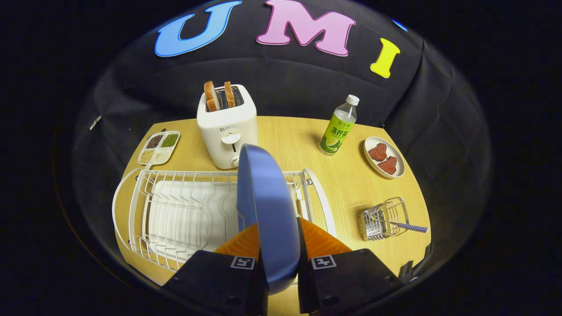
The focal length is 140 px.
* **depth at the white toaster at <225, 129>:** 0.24 meters
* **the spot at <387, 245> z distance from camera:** 0.25 meters
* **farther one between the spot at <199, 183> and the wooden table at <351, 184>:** the wooden table at <351, 184>
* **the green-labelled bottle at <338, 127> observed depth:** 0.34 meters
